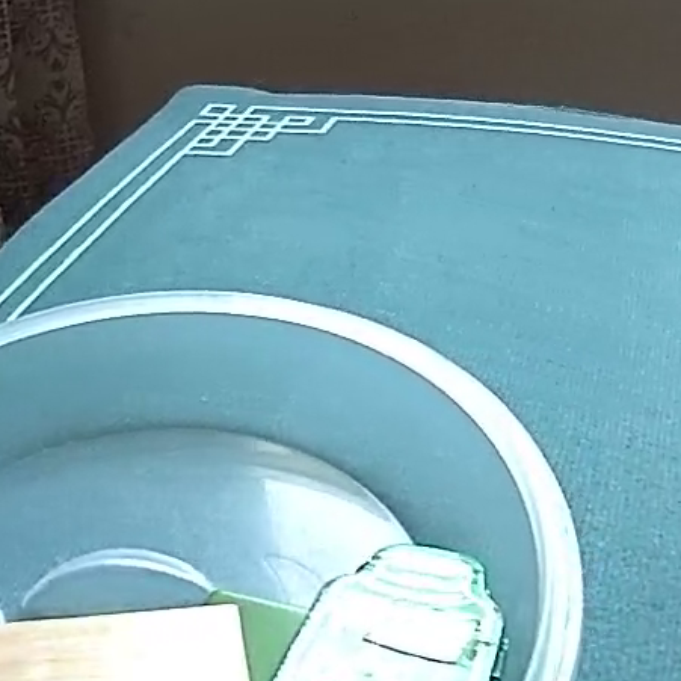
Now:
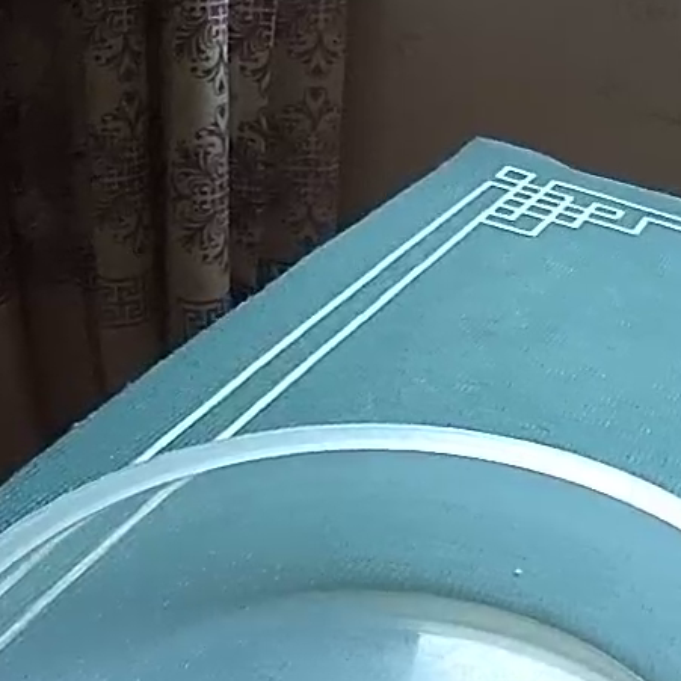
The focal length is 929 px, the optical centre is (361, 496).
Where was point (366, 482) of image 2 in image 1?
[64, 353]
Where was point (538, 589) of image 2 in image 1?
[215, 405]
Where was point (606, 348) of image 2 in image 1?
[288, 225]
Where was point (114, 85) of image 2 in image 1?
out of view
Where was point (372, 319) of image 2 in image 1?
[90, 249]
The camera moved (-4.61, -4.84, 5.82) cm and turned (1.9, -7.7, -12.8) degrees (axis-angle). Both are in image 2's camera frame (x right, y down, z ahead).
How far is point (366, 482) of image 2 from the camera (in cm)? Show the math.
In image 1: (64, 353)
Lens distortion: too large to triangulate
Depth by eye ≈ 23.7 cm
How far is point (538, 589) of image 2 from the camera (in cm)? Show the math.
In image 1: (215, 405)
Lens distortion: small
Corrected for the turn = (215, 405) rotated by (-1.9, 7.7, 12.8) degrees = (360, 421)
Parallax in x = 360 - 538 = -178 px
Pixels from centre = 360 - 361 = -1 px
Depth = (focal length · move right - pixels from centre · move ahead) / parallax = (929 · (-4.61) - (-1) · 5.82) / (-178) = (-4282.69 - (-5.82)) / (-178) = -4276.87 / (-178) = 24.0 cm
